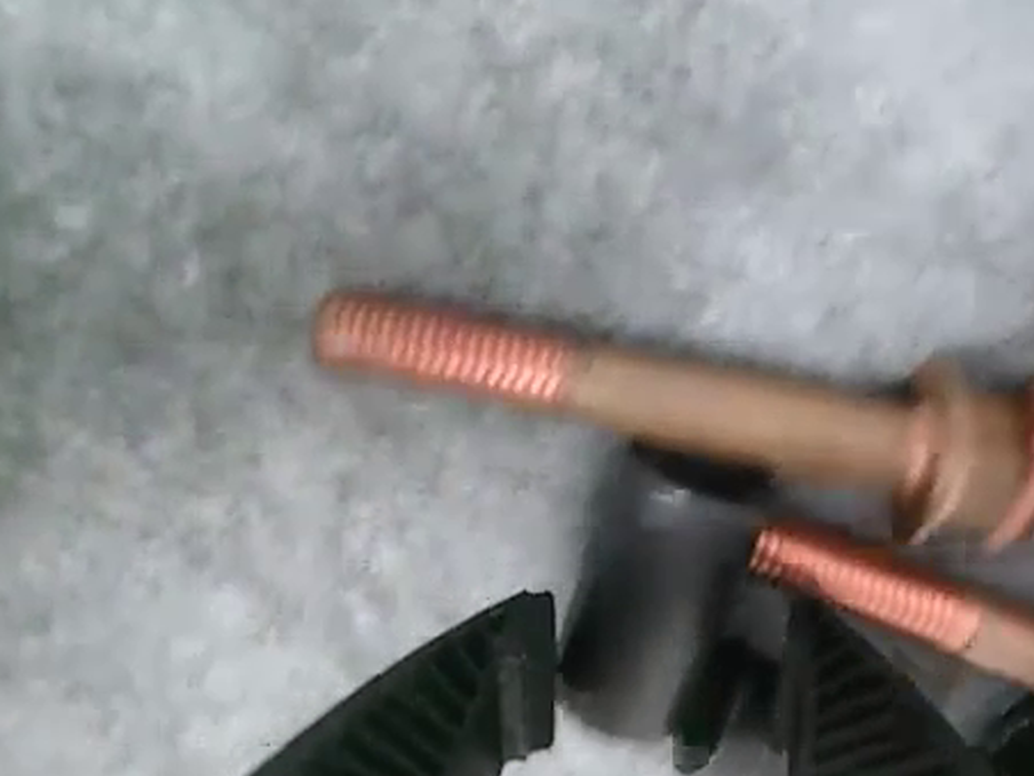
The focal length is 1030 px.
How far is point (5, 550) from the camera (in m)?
0.127
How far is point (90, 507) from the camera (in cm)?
12.4
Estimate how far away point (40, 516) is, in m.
0.124
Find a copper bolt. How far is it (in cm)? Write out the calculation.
Position in the image: (948, 452)
Edge pixels: (419, 302), (1018, 479)
Size in the image = sqrt((1018 - 419)**2 + (479 - 302)**2) = 625 px
Physical size ~ 6.6 cm
Distance = focal length * physical size / size in the image = 1030 * 6.6 / 625 = 10.9 cm
